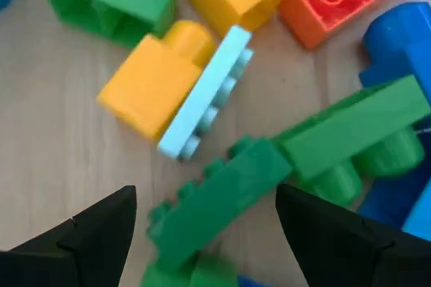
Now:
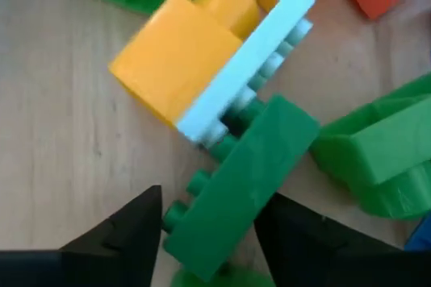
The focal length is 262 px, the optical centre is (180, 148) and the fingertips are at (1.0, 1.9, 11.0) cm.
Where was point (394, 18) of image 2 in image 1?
[328, 48]
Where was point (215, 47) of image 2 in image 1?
[178, 77]
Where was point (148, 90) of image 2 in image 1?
[134, 113]
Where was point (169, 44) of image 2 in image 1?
[143, 76]
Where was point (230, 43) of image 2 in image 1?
[193, 73]
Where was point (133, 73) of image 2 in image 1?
[121, 101]
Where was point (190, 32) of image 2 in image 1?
[159, 66]
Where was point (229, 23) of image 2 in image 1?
[191, 57]
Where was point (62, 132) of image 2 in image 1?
[56, 146]
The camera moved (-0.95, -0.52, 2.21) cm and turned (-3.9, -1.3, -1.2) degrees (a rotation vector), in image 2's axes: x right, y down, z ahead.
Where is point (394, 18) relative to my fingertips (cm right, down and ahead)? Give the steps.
Same point in image 1: (328, 48)
Lens distortion: small
Without the rotation = (328, 48) rotated by (3.9, 1.3, 1.2) degrees = (343, 29)
Shift in x = 343 - 394 = -51 px
Pixels from centre = 343 - 180 = 163 px
Depth = (focal length * move right - pixels from centre * move ahead) / shift = (262 * (-0.95) - 163 * 2.21) / (-51) = (-248.9 - 360.23) / (-51) = -609.13 / (-51) = 11.9 cm
Right of the camera = (x - centre x) * depth / focal length = (394 - 180) * 11.9 / 262 = 9.7 cm
Down from the camera = (y - centre y) * depth / focal length = (18 - 148) * 11.9 / 262 = -5.9 cm
Offset = (right, down, depth) - fingertips = (9.7, -5.9, 11.9) - (1.0, 1.9, 11.0) = (8.7, -7.8, 0.9) cm
Between the fingers? no
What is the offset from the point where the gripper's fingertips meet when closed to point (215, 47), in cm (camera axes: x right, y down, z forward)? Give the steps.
Same point in image 1: (178, 77)
Lens distortion: small
Without the rotation = (178, 77) rotated by (3.9, 1.3, 1.2) degrees = (186, 57)
Shift in x = 186 - 215 = -29 px
Pixels from centre = 186 - 180 = 6 px
Depth = (focal length * move right - pixels from centre * move ahead) / shift = (262 * (-0.95) - 6 * 2.21) / (-29) = (-248.9 - 13.26) / (-29) = -262.16 / (-29) = 9.0 cm
Right of the camera = (x - centre x) * depth / focal length = (215 - 180) * 9.0 / 262 = 1.2 cm
Down from the camera = (y - centre y) * depth / focal length = (47 - 148) * 9.0 / 262 = -3.5 cm
Offset = (right, down, depth) - fingertips = (1.2, -3.5, 9.0) - (1.0, 1.9, 11.0) = (0.2, -5.4, -2.0) cm
Between the fingers? no
